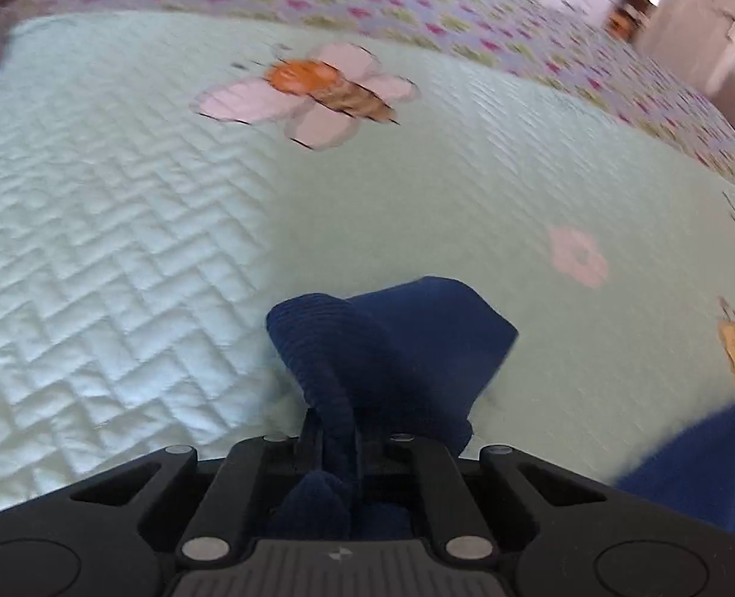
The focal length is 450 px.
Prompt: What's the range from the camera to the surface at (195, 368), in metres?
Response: It's roughly 0.157 metres from the lens.

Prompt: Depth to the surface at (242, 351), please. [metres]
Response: Looks like 0.167 metres.

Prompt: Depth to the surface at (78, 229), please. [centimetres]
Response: That's 18.0 centimetres.

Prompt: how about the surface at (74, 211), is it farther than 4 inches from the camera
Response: yes

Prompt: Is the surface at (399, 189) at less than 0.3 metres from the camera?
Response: yes

